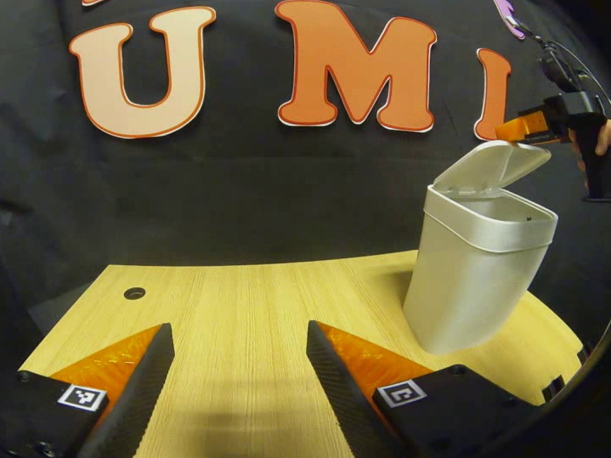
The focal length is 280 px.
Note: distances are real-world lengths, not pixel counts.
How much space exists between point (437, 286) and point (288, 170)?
0.376 m

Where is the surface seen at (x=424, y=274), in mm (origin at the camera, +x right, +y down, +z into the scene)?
(224, 96, 465)

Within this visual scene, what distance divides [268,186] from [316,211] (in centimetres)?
13.2

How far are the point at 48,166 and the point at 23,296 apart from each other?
1.189 feet

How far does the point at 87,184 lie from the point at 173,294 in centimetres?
33.6

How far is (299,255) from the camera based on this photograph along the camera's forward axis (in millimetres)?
675

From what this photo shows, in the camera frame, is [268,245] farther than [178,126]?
Yes

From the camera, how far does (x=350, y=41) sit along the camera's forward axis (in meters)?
0.413

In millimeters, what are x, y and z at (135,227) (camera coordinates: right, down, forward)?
(-369, 1, 512)

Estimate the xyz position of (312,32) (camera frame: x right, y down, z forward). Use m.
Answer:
(0.043, -0.409, 0.386)

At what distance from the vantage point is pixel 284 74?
42.4 cm

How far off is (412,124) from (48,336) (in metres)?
0.940

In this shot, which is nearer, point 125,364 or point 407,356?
point 125,364

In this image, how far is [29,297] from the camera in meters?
0.369

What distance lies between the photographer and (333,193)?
0.597 m

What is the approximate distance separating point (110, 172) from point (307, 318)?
20.28 inches

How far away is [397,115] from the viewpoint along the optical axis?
530 mm

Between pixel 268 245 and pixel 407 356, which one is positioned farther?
pixel 268 245

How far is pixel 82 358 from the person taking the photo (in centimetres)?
30.7

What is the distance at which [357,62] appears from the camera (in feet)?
1.450

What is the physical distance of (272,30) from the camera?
0.367 metres
